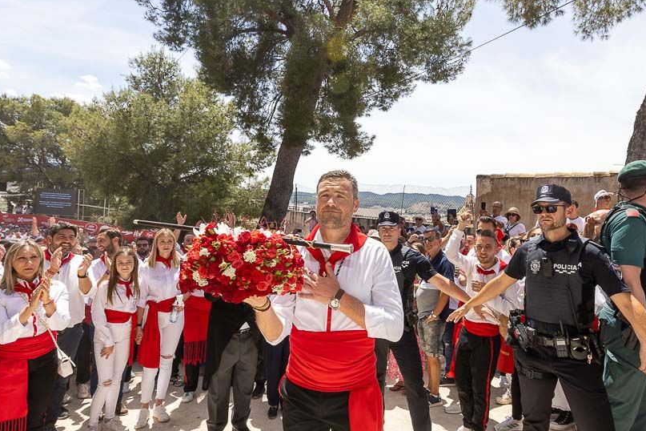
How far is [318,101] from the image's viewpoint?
16304 mm

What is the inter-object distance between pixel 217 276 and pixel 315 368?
818mm

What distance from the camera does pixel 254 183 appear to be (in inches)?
891

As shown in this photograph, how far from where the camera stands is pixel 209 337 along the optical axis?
505 cm

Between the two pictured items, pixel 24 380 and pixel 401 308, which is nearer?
pixel 401 308

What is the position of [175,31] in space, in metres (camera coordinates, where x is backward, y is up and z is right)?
(-17.13, 6.72, -5.36)

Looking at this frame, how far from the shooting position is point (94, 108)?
21.8m

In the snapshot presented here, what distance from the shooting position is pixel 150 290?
17.9 ft

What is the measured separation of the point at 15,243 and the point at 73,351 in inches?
84.3

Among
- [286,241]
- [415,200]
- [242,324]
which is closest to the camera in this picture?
[286,241]

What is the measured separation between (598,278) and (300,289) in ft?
6.85

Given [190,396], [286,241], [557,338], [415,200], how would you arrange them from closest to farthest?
[286,241]
[557,338]
[190,396]
[415,200]

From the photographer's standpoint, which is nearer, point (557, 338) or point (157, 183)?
point (557, 338)

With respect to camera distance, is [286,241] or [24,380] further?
[24,380]

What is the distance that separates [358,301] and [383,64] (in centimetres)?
1476

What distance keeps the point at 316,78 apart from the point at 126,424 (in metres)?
12.6

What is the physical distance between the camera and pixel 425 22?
1557 centimetres

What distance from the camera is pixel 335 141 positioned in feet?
55.6

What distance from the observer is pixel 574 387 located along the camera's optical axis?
3.09 metres

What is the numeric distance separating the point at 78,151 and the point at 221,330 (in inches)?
753

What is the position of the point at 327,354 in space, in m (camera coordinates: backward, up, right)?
(-2.71, -0.81, 0.03)

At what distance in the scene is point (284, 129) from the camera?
1619 centimetres

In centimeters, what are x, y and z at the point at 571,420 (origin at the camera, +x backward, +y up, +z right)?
(-513, -234, 284)
